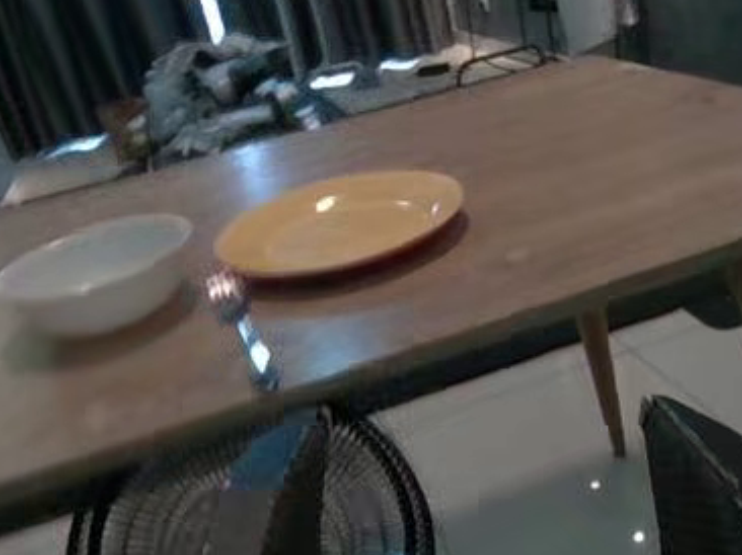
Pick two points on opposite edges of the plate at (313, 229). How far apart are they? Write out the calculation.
Actual size ≈ 20.7 cm
Edges: (218, 254), (460, 193)
Apparent size = √((460 - 218)² + (254 - 193)²) = 250 px
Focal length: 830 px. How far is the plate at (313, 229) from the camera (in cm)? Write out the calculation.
Distance from the camera = focal length × actual size / apparent size = 830 × 20.7 / 250 = 68.7 cm
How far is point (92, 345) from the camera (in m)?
0.61
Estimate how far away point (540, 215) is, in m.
0.65
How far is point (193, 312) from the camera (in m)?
0.62
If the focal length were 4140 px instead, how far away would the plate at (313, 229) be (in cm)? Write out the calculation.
Distance from the camera = focal length × actual size / apparent size = 4140 × 20.7 / 250 = 342.8 cm
